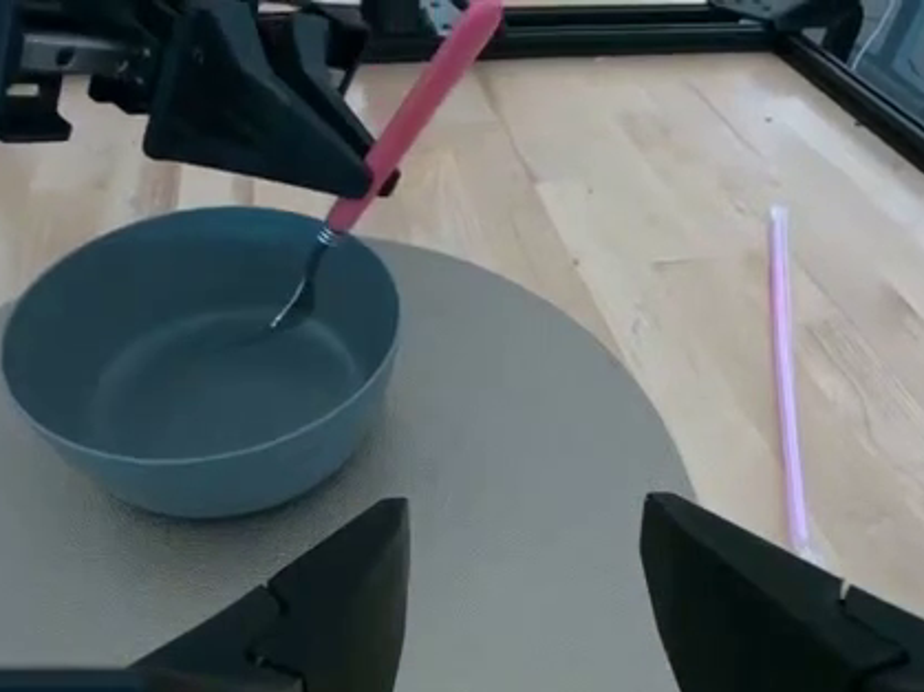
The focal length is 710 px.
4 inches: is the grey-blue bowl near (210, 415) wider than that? yep
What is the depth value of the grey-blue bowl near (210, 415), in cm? ~33.9 centimetres
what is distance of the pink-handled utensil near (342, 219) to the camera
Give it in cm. ~26.2 centimetres
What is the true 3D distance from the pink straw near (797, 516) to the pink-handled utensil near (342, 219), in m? ~0.234 metres
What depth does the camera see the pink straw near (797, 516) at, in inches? ~12.5 inches
